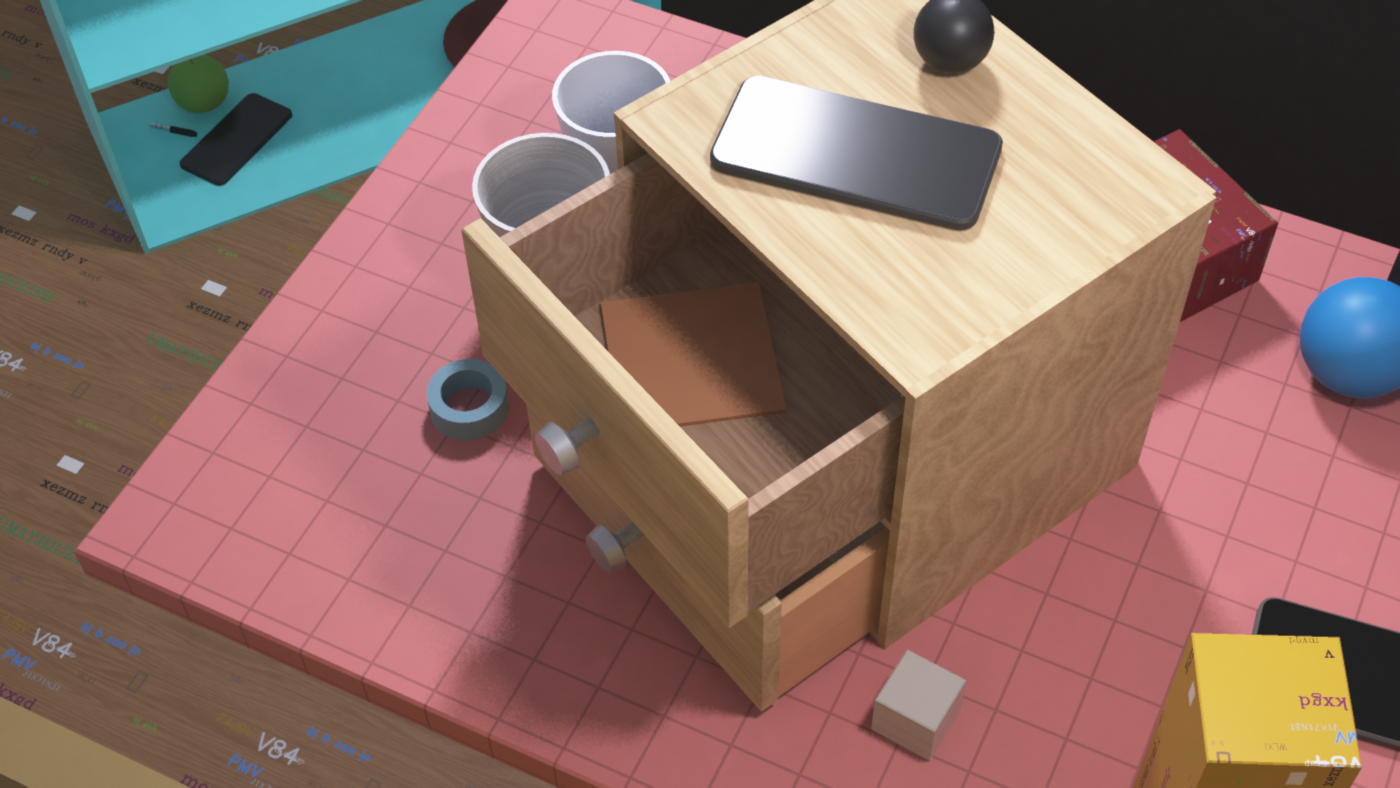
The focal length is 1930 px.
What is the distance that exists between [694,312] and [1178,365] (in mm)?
335

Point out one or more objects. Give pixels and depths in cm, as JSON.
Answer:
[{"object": "ball", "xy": [1354, 337], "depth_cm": 115.2}, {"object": "phone", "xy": [858, 152], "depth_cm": 99.4}]

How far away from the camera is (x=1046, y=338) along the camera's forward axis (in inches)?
37.86

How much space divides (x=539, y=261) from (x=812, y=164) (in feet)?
0.516

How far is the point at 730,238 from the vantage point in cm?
112.3

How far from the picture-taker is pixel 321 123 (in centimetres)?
258.1

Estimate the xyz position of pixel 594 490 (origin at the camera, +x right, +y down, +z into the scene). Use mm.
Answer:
(-61, 56, 1114)

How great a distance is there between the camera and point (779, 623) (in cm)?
100.8

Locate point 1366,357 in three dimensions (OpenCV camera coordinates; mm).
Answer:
(397, -22, 1152)

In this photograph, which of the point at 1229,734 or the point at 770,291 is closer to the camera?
the point at 1229,734

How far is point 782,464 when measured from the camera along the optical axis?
3.373 feet

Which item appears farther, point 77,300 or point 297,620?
point 77,300

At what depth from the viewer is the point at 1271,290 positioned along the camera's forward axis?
125.7 cm

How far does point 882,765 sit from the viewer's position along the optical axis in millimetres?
1062

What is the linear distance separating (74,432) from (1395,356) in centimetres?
162.6

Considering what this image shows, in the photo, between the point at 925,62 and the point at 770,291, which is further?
the point at 770,291

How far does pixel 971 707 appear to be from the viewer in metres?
1.082

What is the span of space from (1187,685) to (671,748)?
0.305 metres
